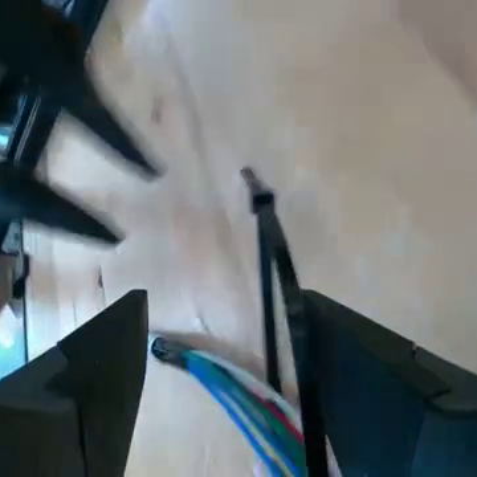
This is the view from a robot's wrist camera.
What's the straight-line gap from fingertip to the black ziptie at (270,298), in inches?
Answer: Around 1.9 inches, I'd say.
